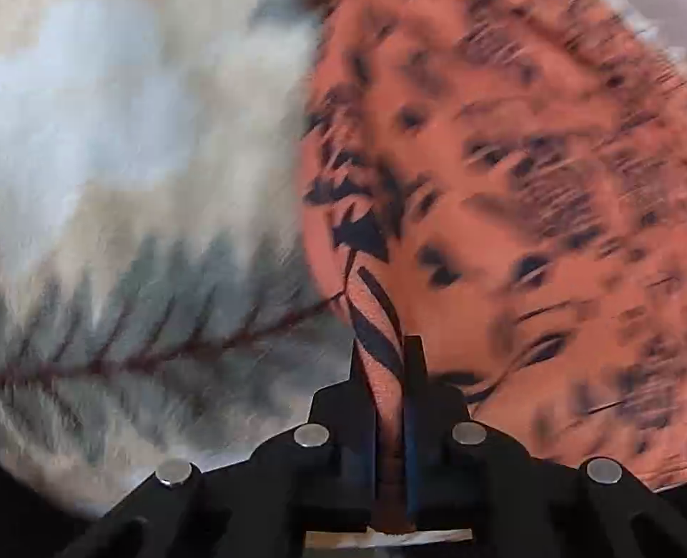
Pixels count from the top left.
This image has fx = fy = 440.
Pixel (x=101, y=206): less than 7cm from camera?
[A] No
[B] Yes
[A] No
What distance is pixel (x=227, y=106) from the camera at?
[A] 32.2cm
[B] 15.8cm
[B] 15.8cm
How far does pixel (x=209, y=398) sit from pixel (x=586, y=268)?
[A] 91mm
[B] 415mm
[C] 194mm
[C] 194mm
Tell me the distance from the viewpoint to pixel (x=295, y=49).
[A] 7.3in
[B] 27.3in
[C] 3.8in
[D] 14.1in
[A] 7.3in
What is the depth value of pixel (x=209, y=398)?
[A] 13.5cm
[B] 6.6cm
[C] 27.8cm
[A] 13.5cm
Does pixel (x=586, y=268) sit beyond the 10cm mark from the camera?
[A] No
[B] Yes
[B] Yes
